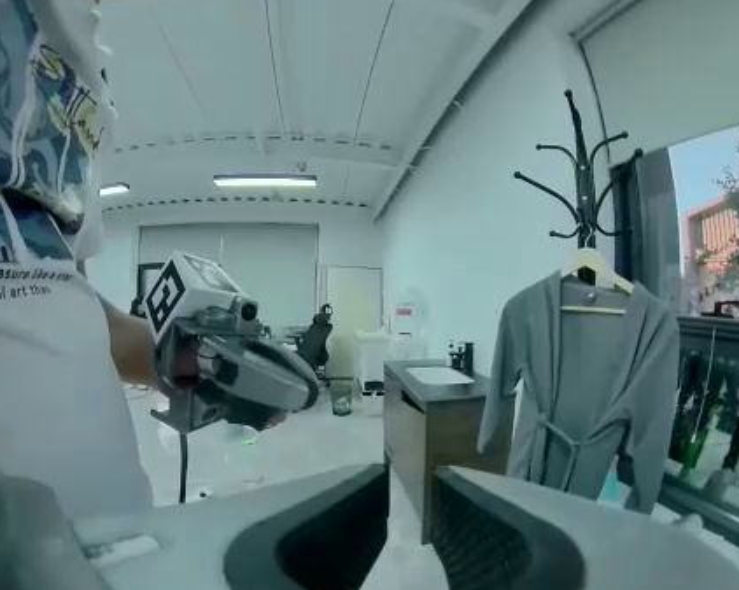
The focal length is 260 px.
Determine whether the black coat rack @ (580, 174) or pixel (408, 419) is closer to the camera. black coat rack @ (580, 174)
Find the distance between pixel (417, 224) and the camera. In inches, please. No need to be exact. 109
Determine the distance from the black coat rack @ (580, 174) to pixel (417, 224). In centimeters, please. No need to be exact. 221
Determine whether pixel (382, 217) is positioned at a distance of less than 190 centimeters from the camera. Nope.
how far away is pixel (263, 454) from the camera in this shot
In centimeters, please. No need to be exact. 179
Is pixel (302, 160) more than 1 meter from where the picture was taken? Yep.
